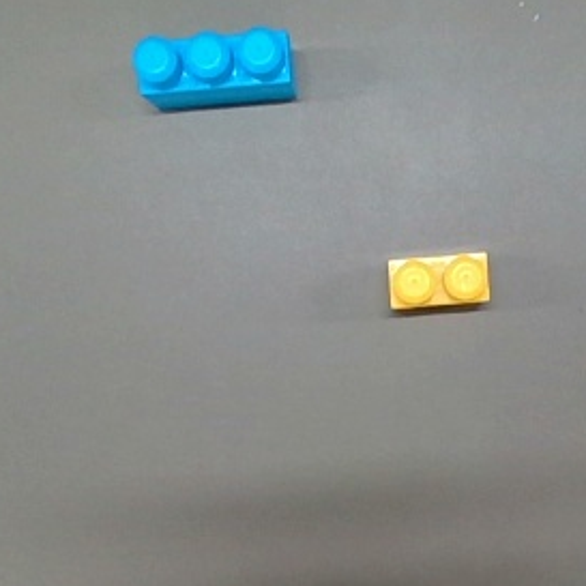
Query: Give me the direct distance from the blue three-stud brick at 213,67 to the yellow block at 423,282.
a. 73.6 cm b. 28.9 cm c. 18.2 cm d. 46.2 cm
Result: c
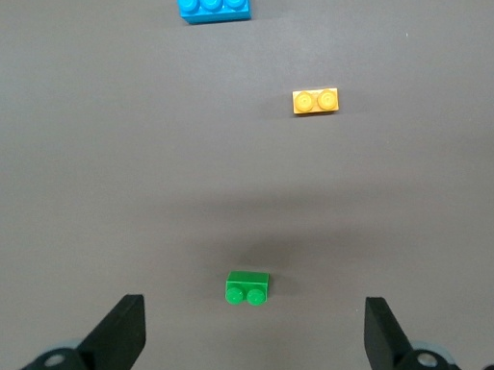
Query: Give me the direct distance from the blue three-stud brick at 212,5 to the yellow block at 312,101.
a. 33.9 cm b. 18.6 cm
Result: b
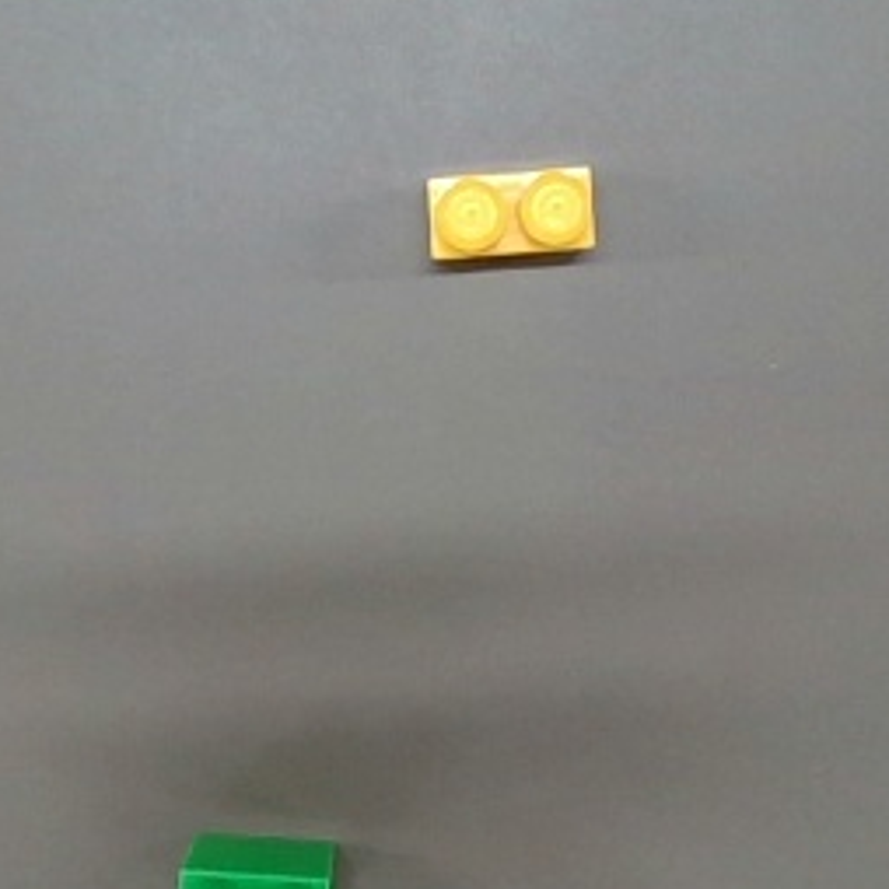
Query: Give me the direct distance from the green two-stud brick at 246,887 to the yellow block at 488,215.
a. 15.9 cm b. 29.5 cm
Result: b
